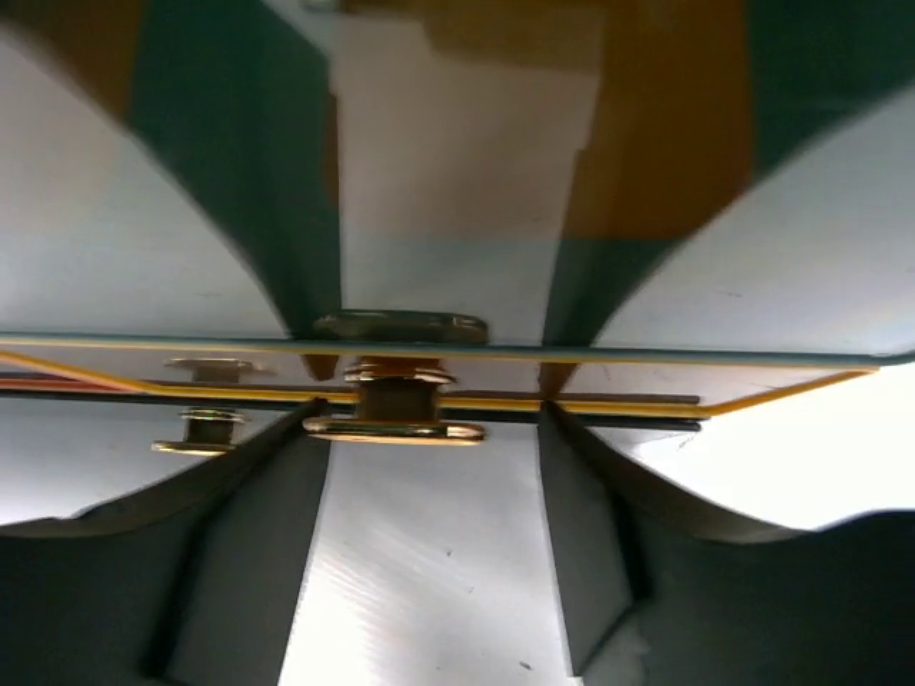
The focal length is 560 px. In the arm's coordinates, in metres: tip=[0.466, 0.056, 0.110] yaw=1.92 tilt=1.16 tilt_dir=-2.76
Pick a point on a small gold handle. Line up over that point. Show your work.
Small gold handle: pixel (393, 409)
Going straight down, the gripper lands at: (434, 413)
Gap right in the picture: about -0.004 m
Gap up in the picture: about -0.005 m
Picture right, in the arm's axes = (cos(yaw), sin(yaw)) = (cos(1.92), sin(1.92)) = (-0.342, 0.940)
Picture up, in the arm's axes = (-sin(yaw), cos(yaw)) = (-0.940, -0.342)
Move = gap right * picture right + gap up * picture up = -0.004 * (-0.342, 0.940) + (-0.005) * (-0.940, -0.342) = (0.006, -0.002) m
Target = tip + move = (0.466, 0.056) + (0.006, -0.002) = (0.472, 0.054) m
Distance to move = sqrt(0.006^2 + (-0.002)^2) = 0.006 m
Lined up before the move (within 0.02 m)? 0.006 < 0.02, so yes
